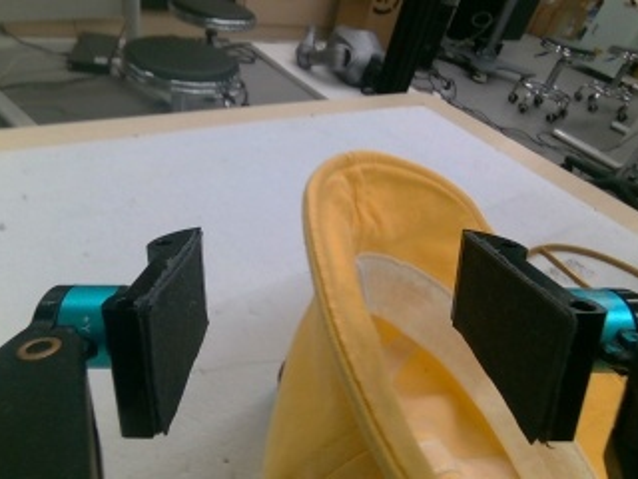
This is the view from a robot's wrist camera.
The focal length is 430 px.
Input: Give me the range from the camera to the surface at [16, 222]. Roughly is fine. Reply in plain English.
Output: The camera is separated from the surface at [16, 222] by 26 cm.
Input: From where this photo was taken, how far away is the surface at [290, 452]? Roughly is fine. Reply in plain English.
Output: The z-distance from the camera to the surface at [290, 452] is 13 cm.
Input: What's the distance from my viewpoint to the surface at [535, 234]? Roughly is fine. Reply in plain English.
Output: The estimated depth of the surface at [535, 234] from the camera is 41 cm.
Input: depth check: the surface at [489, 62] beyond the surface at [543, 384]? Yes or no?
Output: Yes
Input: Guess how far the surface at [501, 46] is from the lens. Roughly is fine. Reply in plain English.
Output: The estimated depth of the surface at [501, 46] from the camera is 360 cm.
